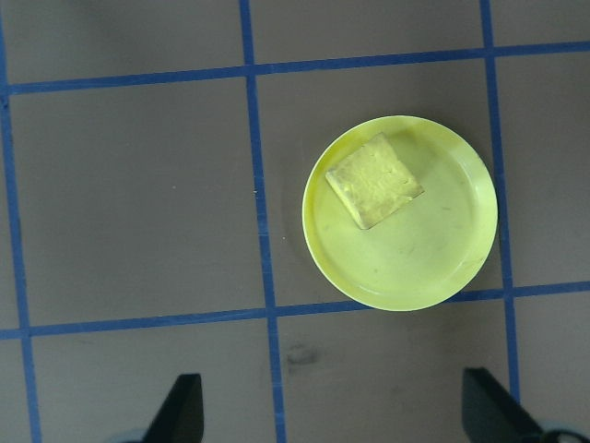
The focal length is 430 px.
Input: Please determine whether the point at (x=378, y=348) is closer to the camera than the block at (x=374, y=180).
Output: Nope.
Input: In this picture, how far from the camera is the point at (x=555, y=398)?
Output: 42.7 cm.
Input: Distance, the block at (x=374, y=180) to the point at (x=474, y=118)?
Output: 13.8 cm.
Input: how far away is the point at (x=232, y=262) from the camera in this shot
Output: 41.8 cm.
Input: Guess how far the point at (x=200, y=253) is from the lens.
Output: 41.7 cm.
